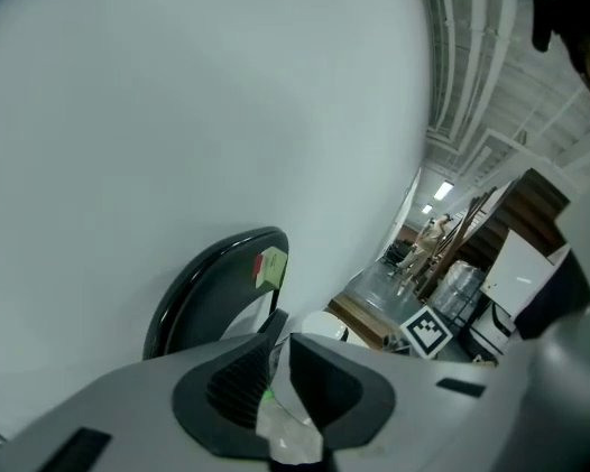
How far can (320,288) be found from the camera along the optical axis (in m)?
1.156

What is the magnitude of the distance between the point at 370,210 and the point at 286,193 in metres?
0.948

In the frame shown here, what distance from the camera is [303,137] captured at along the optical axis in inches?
14.08

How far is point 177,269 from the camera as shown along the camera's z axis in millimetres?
265

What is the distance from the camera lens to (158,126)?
0.151m

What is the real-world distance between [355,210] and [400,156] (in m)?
0.796

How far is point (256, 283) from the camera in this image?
31.0 centimetres

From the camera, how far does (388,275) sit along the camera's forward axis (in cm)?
363.3

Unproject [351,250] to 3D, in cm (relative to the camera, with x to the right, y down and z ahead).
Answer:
(44.2, 11.0, 129.3)

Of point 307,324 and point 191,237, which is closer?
point 191,237

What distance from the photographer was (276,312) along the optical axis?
1.533ft

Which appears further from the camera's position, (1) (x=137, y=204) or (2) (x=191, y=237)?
(2) (x=191, y=237)

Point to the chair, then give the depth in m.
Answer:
(210, 287), 0.172 m

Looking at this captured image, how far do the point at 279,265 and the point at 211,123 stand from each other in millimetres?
267

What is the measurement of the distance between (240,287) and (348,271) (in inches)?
62.53

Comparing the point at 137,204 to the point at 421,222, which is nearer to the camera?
the point at 137,204

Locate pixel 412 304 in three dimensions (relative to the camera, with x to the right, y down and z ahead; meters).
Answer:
(2.114, 1.169, 2.588)

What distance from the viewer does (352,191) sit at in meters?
0.734
